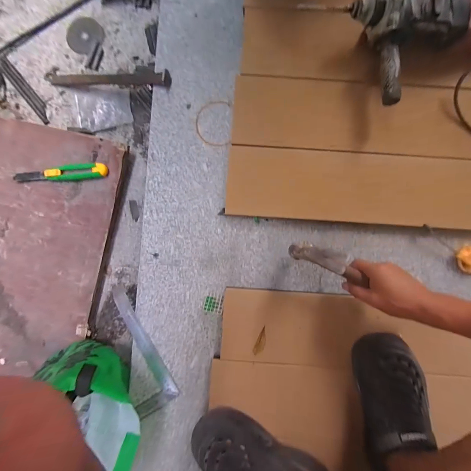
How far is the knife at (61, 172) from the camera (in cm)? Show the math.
Edges: (14, 175), (109, 170)
True span across the view ≈ 22.2 cm
Span in pixels = √((109 − 14)² + (175 − 170)²) = 95 px
Focal length ≈ 240 px
Depth = focal length × true span ÷ span in pixels = 240 × 22.2 ÷ 95 = 56.1 cm
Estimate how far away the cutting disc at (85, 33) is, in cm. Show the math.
Edges: (66, 36), (105, 36)
True span across the view ≈ 10.0 cm
Span in pixels = 105 − 66 = 39 px
Depth = focal length × true span ÷ span in pixels = 240 × 10.0 ÷ 39 = 61.5 cm
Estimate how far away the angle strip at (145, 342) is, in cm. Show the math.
Edges: (113, 287), (174, 397)
True span across the view ≈ 27.3 cm
Span in pixels = √((174 − 113)² + (397 − 287)²) = 126 px
Depth = focal length × true span ÷ span in pixels = 240 × 27.3 ÷ 126 = 52.0 cm
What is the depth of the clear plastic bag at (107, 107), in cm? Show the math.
Edges: (76, 110), (131, 110)
True span across the view ≈ 14.1 cm
Span in pixels = 131 − 76 = 55 px
Depth = focal length × true span ÷ span in pixels = 240 × 14.1 ÷ 55 = 61.5 cm
